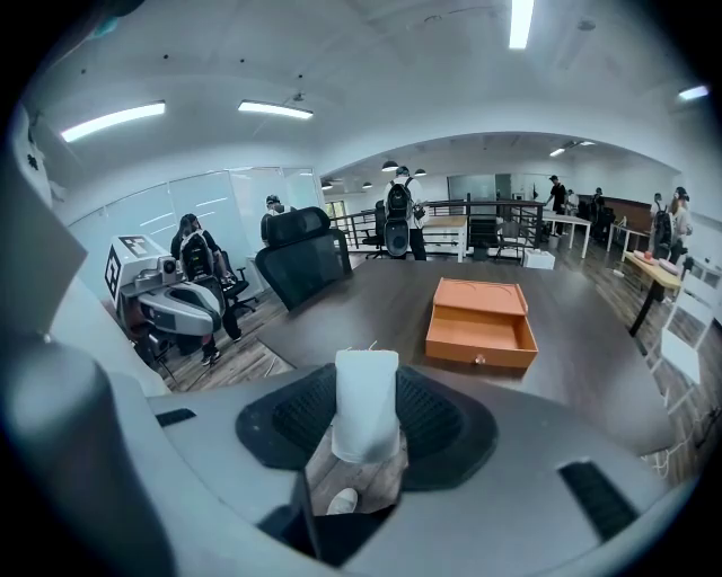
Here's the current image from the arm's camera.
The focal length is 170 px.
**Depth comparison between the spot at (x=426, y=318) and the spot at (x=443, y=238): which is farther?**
The spot at (x=443, y=238).

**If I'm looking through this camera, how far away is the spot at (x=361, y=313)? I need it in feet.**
1.9 feet.

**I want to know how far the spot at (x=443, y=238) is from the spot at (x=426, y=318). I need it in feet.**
10.9 feet.

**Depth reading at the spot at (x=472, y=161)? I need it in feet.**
12.5 feet.

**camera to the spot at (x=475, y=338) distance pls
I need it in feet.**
1.2 feet.

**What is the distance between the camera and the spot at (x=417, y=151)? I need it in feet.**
11.9 feet.

